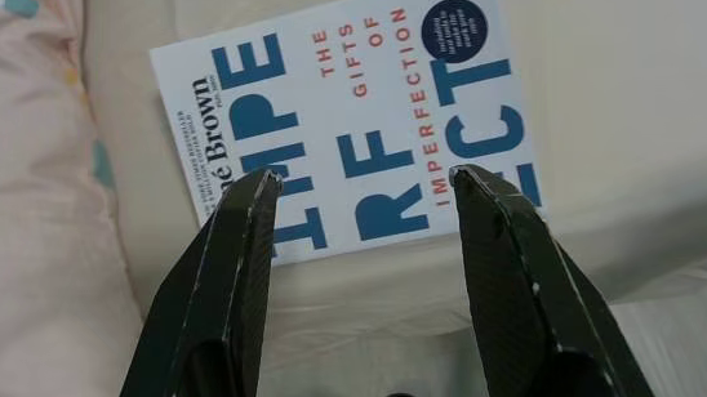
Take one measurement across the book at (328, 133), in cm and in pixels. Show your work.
Real span ≈ 20.5 cm
Opposite edges: (184, 175), (517, 79)
Span in the image = √((517 - 184)² + (175 - 79)²) = 347 px
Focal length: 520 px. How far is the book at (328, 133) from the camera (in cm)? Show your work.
Distance from the camera = focal length × real span / span in the image = 520 × 20.5 / 347 = 30.7 cm
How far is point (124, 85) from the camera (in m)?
0.385
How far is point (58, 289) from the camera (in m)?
0.285
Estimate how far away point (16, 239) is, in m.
0.281
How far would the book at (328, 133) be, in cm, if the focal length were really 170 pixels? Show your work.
Distance from the camera = focal length × real span / span in the image = 170 × 20.5 / 347 = 10.0 cm
